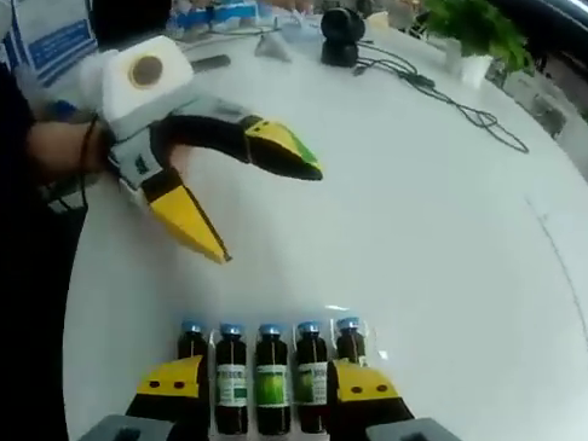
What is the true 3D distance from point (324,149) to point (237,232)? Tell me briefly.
Close to 140mm.
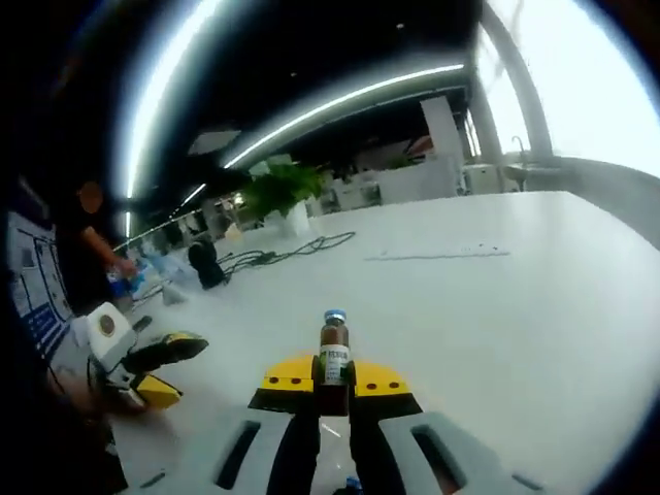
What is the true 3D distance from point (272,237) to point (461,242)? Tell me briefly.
Close to 803mm.
